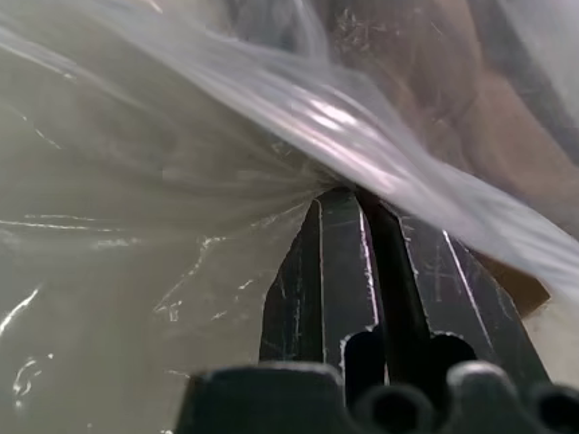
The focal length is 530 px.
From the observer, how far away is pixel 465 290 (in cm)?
7.0

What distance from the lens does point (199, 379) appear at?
63 millimetres

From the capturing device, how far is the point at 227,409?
0.06 meters

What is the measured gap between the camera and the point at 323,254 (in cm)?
7.5

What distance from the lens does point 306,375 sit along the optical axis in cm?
6.4

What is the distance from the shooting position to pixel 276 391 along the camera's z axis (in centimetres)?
6.1

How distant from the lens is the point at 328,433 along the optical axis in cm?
5.6

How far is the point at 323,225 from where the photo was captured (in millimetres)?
78

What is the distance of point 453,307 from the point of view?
0.07 metres
